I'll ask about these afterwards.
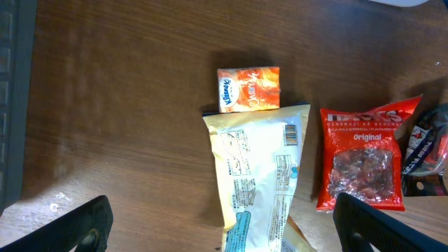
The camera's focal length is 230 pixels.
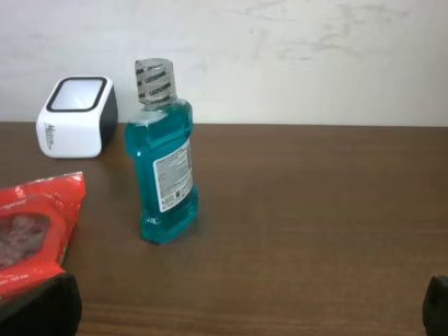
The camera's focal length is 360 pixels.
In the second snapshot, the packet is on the left.
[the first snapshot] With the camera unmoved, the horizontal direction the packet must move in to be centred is left.
